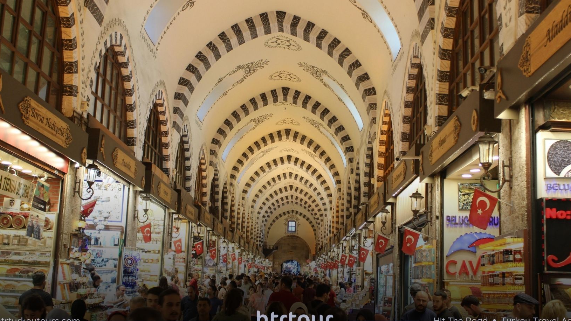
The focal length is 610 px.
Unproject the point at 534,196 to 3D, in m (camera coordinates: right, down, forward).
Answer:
(1.83, 0.26, 4.43)

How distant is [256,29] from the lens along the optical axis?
13.0 meters

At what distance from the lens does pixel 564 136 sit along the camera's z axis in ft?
14.9

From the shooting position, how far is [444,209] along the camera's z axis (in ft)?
23.8

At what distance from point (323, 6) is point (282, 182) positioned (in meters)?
22.8

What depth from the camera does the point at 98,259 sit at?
359 inches

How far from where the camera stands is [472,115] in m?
5.34

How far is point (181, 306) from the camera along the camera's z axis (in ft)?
21.8

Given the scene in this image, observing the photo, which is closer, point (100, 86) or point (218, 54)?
point (100, 86)

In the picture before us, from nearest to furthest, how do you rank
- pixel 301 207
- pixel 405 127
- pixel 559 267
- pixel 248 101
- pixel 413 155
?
pixel 559 267
pixel 413 155
pixel 405 127
pixel 248 101
pixel 301 207

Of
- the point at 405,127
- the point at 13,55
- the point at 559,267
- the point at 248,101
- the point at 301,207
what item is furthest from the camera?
the point at 301,207

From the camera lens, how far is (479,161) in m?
6.08

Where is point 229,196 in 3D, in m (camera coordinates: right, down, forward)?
(-2.10, 1.37, 22.87)

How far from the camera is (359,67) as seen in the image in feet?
42.1

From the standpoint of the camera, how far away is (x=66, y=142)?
6608 millimetres

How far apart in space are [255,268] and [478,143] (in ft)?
108

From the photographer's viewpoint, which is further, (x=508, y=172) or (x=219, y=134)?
(x=219, y=134)

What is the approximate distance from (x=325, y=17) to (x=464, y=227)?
6.37m

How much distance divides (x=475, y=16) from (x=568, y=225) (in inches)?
116

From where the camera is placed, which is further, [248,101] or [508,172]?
[248,101]

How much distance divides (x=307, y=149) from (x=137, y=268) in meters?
14.7

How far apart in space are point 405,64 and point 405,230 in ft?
9.16

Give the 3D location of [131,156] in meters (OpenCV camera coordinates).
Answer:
(-2.32, -0.05, 9.17)
